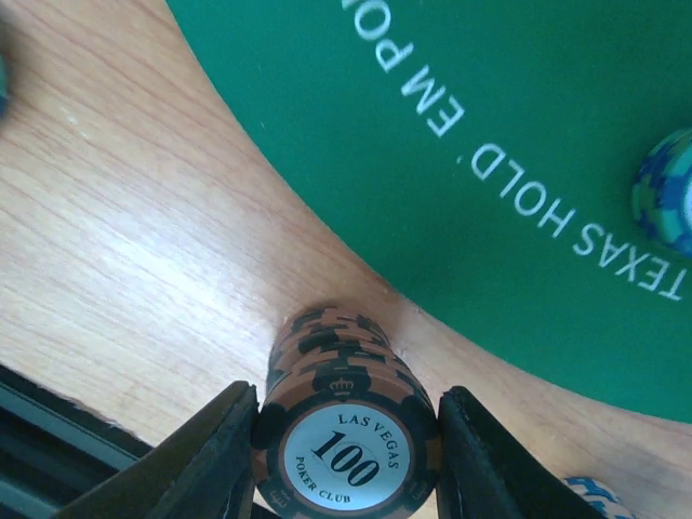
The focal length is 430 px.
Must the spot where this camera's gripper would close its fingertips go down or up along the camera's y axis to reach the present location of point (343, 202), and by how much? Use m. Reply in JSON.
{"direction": "up", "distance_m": 0.051}

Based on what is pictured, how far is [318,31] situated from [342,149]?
0.109ft

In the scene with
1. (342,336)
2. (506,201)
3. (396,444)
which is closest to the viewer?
(396,444)

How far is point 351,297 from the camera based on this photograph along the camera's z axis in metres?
0.138

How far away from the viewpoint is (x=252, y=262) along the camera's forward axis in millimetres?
135

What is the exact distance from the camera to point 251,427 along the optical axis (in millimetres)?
87

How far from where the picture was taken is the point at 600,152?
12.8 cm

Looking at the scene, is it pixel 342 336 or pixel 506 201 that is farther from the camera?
pixel 506 201

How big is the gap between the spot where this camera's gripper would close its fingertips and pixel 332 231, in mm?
57

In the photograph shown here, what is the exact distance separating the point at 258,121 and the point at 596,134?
0.101 m

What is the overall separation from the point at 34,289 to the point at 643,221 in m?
0.193

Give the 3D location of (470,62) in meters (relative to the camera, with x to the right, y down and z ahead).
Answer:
(0.036, -0.057, 0.121)

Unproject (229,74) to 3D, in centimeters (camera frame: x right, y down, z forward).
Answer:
(-3.3, -5.3, 12.1)

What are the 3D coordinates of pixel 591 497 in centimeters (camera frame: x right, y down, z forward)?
(8.6, 8.4, 14.7)

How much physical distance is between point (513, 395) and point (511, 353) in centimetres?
1.7

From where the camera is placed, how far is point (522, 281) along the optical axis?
13.6 centimetres

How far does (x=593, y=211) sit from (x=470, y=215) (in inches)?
1.53

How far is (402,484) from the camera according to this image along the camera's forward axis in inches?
3.45

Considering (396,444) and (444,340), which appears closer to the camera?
(396,444)

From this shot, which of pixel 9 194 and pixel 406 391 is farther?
pixel 9 194

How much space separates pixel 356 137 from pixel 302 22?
3.5 centimetres

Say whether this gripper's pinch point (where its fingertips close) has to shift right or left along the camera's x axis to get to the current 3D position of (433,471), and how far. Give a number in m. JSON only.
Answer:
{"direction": "right", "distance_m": 0.017}

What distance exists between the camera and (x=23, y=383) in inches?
5.56

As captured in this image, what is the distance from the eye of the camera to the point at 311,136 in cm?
12.5

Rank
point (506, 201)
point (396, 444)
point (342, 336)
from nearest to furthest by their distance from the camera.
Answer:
point (396, 444) < point (342, 336) < point (506, 201)

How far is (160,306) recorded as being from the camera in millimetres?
137

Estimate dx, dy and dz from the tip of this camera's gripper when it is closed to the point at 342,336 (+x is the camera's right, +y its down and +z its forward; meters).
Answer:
(-0.002, -0.014, 0.014)
